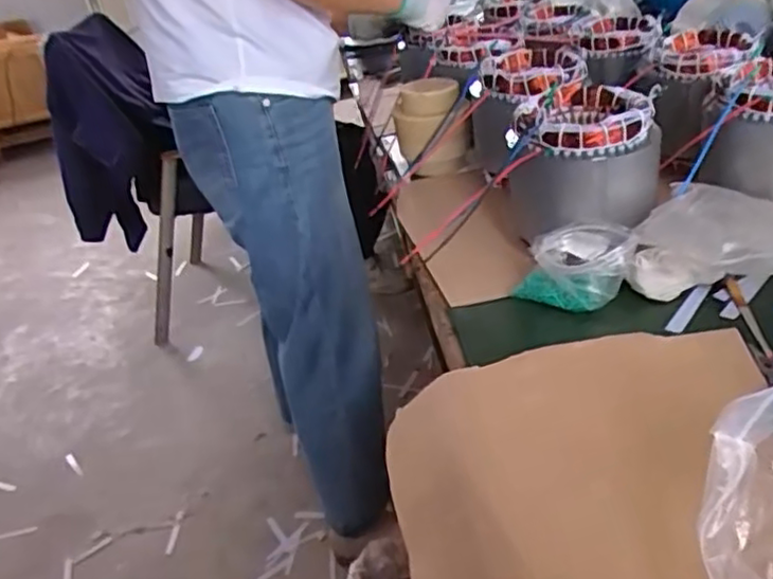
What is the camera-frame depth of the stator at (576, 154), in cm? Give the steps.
Opposite edges: (583, 86), (583, 224)
True span across the view ≈ 14.7 cm
Span in pixels = 224 - 86 = 138 px
Focal length ≈ 690 px
Distance = focal length × true span / span in pixels = 690 × 14.7 / 138 = 73.5 cm
